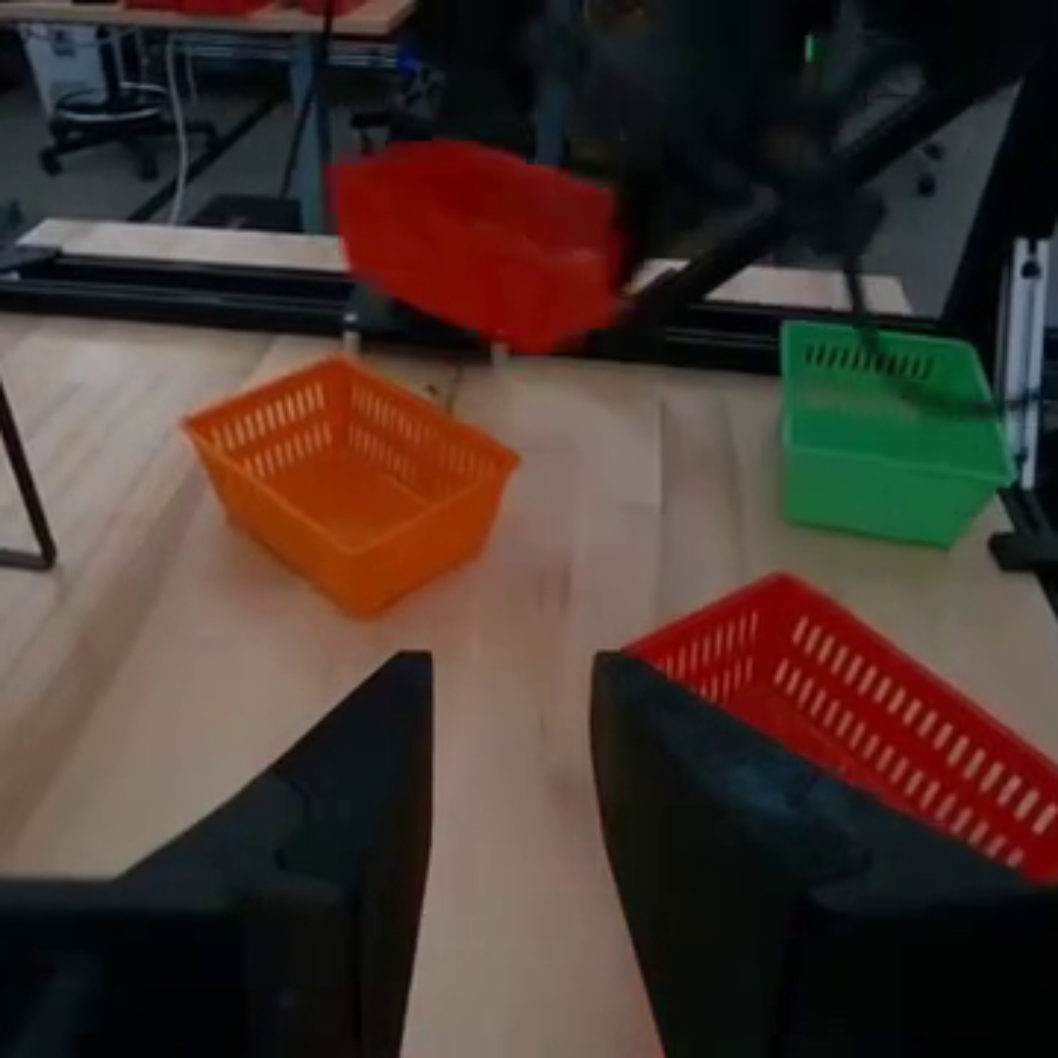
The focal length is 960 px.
- Want the green basket at (897, 468) farther from the image centre? Push it from which side, right or left?
(1) left (2) right
- (1) left
- For someone facing the lens head-on, which arm, left or right, would have to reach across their body to touch the green basket at (897, 468)?
(1) left (2) right
- (2) right
